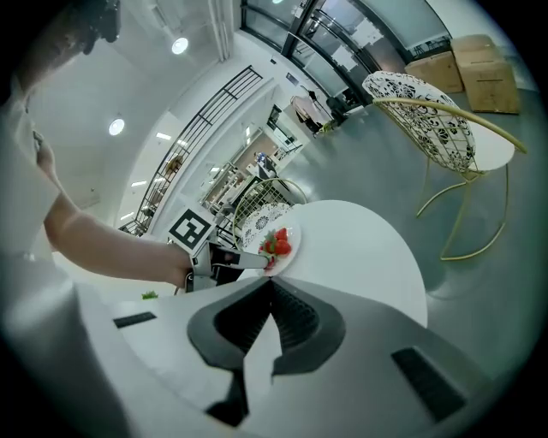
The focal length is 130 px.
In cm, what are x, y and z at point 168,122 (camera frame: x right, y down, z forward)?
(-364.3, -323.3, 319.3)

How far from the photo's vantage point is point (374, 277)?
0.386 ft

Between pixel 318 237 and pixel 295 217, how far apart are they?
0.381 ft

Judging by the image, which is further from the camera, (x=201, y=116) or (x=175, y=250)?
(x=201, y=116)

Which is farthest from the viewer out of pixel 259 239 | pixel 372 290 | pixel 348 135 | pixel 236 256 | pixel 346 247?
pixel 348 135

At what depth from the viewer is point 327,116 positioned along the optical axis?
9.695ft

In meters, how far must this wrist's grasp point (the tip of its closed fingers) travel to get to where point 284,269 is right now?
0.146

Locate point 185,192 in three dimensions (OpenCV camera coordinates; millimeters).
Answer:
(-3223, -857, 4225)

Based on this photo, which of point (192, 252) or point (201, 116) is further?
point (201, 116)

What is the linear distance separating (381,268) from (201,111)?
18.002ft

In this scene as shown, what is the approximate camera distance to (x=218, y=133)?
12.015ft

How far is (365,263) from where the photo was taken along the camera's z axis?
13.7 centimetres

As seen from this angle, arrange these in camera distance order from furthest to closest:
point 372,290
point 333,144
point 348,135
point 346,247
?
point 333,144 → point 348,135 → point 346,247 → point 372,290

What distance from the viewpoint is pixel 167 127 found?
325.1 cm

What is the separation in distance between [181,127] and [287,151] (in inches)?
173.25

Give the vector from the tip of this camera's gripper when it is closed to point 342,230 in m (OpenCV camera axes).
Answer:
(0.122, -0.027, 0.093)

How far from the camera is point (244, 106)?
3454 mm

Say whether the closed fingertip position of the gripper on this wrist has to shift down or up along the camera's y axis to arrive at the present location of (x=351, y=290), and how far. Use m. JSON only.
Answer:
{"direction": "down", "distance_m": 0.038}

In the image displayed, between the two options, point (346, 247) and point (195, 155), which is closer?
point (346, 247)

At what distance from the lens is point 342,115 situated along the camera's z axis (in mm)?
2716

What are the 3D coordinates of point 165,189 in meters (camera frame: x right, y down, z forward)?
(-4.084, -0.984, 4.076)

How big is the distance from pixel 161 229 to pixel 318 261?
6083 millimetres

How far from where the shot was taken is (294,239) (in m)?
0.270

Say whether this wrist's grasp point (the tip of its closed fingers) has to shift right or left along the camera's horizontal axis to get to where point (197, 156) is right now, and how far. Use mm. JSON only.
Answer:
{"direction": "left", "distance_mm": 2518}

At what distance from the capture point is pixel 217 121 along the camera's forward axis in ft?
11.369

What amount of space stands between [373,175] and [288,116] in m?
4.041

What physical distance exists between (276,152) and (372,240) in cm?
613.7
